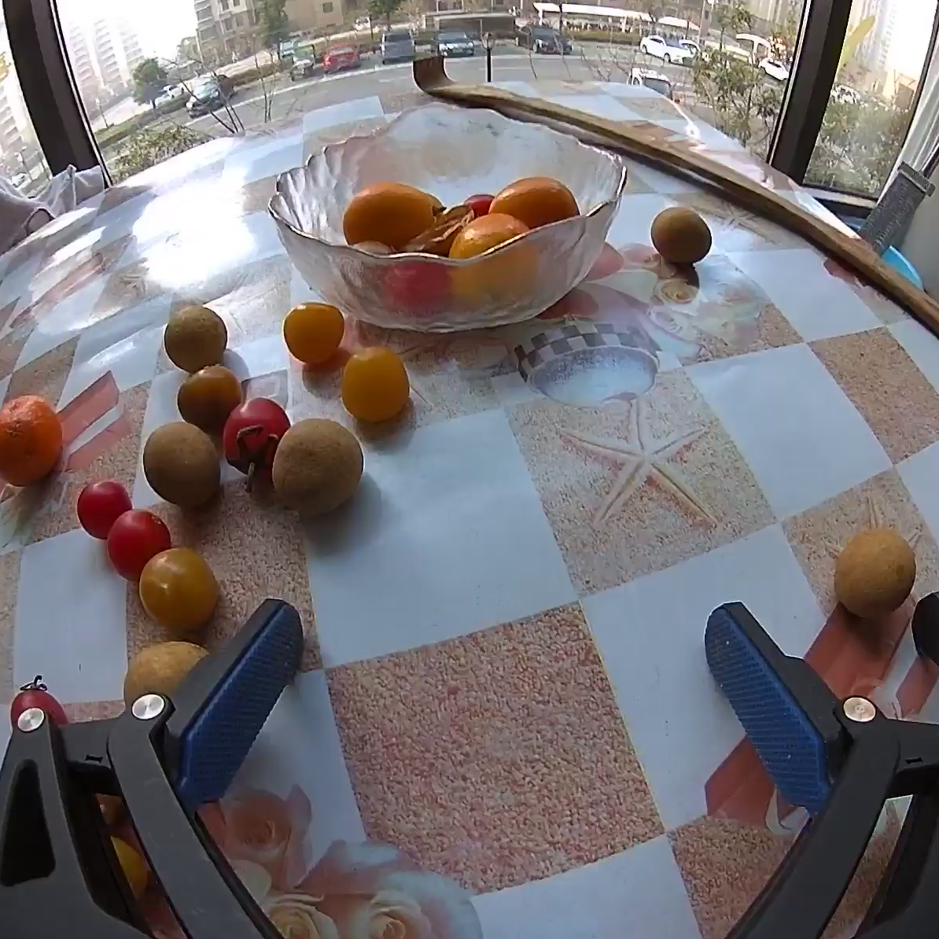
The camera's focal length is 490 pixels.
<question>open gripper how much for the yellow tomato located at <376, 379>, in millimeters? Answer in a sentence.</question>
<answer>My estimate is 20 millimeters.</answer>
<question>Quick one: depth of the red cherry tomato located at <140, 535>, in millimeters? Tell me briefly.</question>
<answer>Depth: 107 millimeters.</answer>
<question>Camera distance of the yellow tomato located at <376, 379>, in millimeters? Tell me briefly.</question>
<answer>Roughly 137 millimeters from the viewpoint.</answer>
